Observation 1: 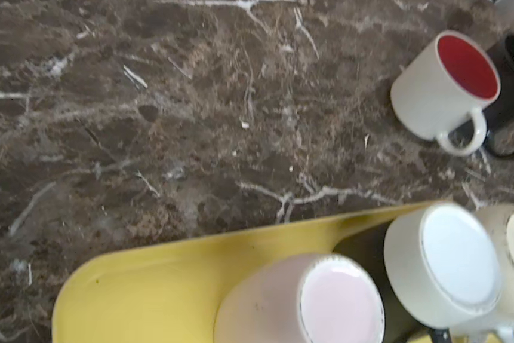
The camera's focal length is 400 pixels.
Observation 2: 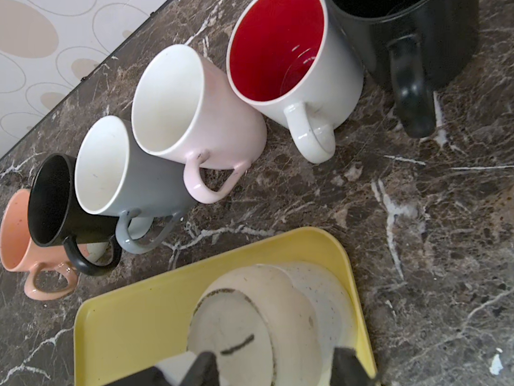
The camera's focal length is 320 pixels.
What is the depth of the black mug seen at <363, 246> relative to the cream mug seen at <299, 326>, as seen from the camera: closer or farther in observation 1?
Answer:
Farther
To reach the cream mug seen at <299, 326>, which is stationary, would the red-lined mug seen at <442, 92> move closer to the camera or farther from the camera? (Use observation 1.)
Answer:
Closer
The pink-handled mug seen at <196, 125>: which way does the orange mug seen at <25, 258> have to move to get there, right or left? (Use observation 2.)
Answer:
Right
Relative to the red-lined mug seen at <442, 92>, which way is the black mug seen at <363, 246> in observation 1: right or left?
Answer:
Left
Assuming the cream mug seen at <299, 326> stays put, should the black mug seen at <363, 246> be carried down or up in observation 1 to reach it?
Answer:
Down
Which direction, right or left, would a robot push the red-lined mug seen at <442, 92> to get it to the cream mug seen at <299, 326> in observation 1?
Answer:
Left
